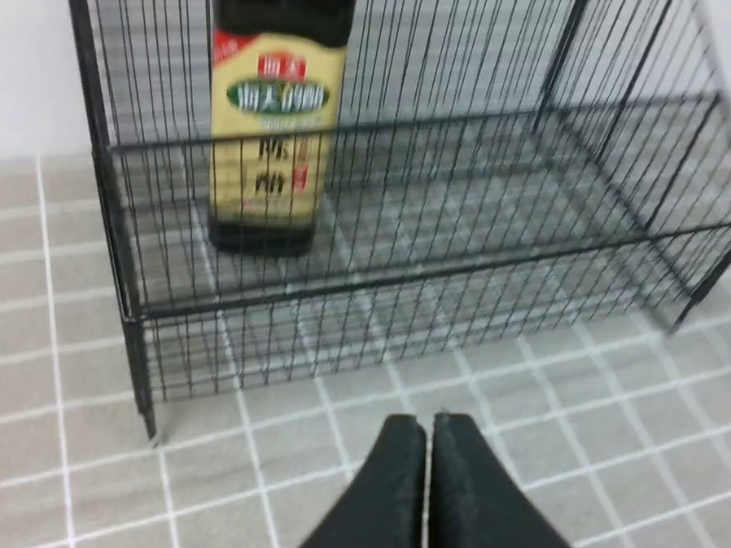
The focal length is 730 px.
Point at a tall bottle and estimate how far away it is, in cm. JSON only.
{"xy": [280, 19], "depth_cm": 32.8}
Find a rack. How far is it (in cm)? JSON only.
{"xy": [537, 200], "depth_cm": 60.3}
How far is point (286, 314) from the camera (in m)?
0.483
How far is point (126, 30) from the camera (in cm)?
46.8
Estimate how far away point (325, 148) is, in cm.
39.6
